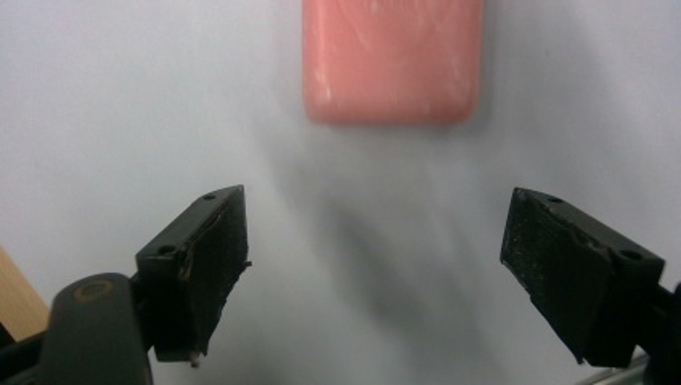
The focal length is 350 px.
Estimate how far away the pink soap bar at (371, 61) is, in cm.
10.2
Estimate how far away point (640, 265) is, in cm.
5.9
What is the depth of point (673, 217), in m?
0.134
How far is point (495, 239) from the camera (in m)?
0.139
